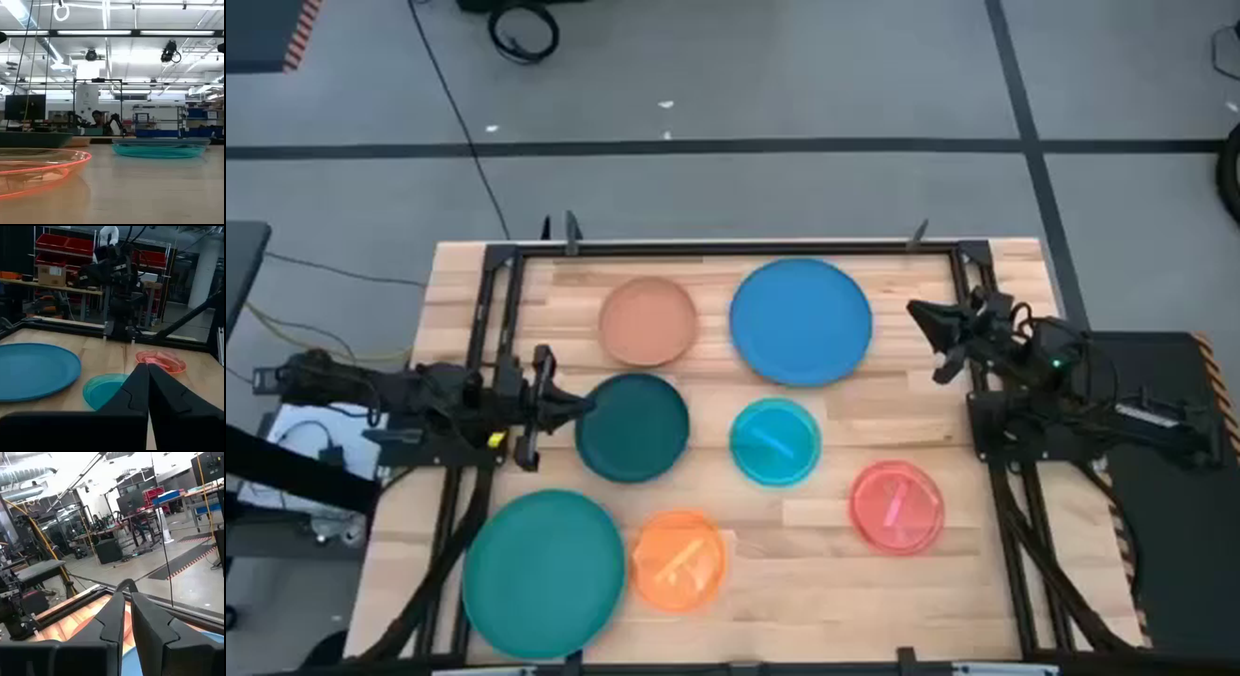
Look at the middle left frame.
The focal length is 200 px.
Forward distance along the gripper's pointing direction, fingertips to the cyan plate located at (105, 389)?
Approximately 0.280 meters.

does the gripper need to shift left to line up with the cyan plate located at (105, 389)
Yes.

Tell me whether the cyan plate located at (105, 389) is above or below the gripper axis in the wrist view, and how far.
Down: 0.196 meters.

